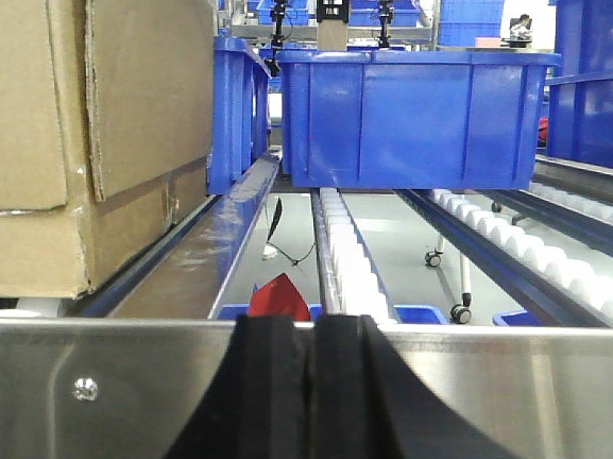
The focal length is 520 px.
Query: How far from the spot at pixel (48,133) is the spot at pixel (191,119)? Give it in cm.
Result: around 21.0 cm
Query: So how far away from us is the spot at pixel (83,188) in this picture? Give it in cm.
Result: around 25.8 cm
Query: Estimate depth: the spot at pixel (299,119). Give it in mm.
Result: around 677 mm
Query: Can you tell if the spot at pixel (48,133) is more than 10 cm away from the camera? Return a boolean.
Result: true
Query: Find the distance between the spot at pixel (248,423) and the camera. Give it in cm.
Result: around 7.8 cm
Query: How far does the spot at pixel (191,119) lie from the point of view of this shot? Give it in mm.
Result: around 455 mm
